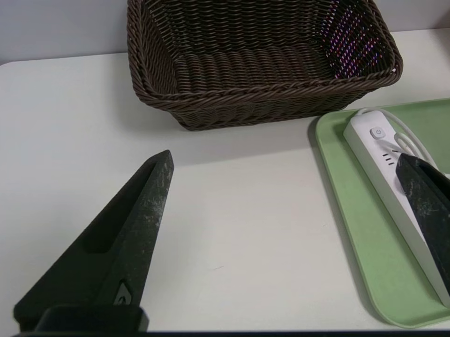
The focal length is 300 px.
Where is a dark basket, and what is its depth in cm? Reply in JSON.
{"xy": [243, 62], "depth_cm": 44.8}
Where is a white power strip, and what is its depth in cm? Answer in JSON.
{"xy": [370, 132], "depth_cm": 37.3}
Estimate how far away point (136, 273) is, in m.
0.083
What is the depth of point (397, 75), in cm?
33.5
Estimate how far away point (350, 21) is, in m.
0.411
